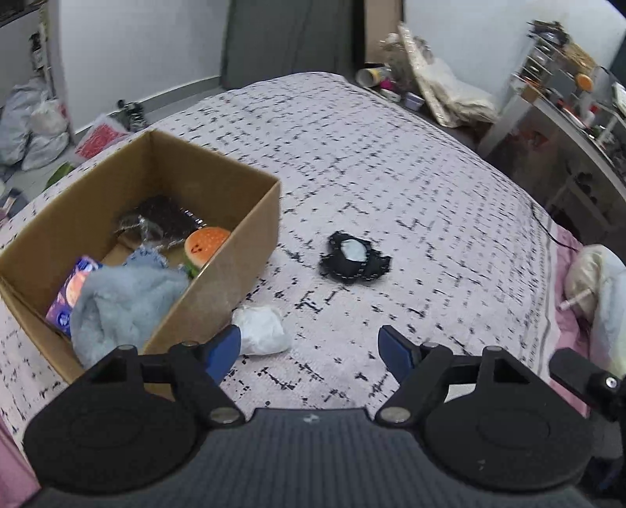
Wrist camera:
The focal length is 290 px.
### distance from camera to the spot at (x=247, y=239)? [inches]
7.5 inches

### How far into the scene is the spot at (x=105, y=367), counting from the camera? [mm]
72 millimeters

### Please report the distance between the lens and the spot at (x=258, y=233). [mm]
206 millimeters

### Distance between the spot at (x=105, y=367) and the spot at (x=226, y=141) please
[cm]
37.1 centimeters

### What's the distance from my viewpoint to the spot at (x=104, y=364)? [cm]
7.2 centimeters

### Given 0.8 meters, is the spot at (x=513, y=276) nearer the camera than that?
yes

